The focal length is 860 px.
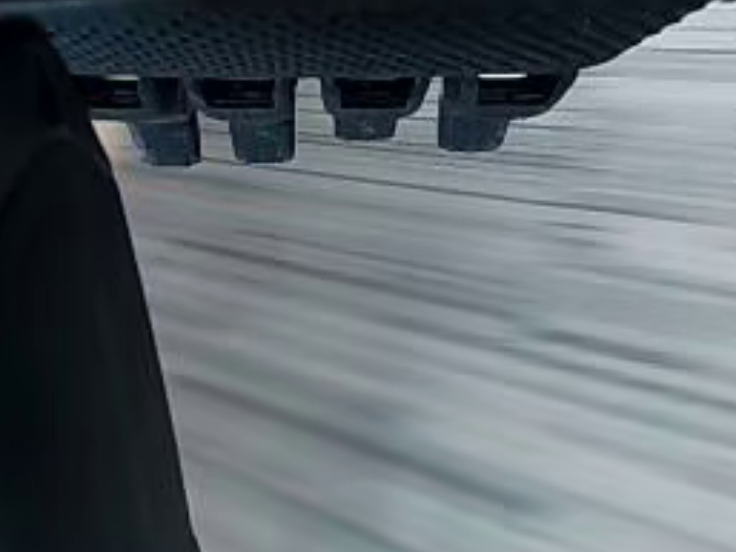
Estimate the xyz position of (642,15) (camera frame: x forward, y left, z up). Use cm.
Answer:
(6.6, -2.0, 1.9)

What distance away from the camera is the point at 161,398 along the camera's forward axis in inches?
2.78

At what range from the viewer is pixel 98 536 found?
0.195ft

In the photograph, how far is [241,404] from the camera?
790 millimetres

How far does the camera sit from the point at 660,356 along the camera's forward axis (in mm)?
599

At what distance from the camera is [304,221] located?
2.661 feet

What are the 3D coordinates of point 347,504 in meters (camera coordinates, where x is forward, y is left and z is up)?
(0.698, 0.017, -0.189)

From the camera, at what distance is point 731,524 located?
0.54 meters

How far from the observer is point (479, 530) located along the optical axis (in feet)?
2.07

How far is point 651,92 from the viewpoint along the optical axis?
0.66 m

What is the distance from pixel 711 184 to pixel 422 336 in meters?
0.24

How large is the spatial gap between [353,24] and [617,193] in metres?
0.62

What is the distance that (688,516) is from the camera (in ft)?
1.83

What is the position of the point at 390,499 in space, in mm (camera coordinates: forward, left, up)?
(678, -18, -178)
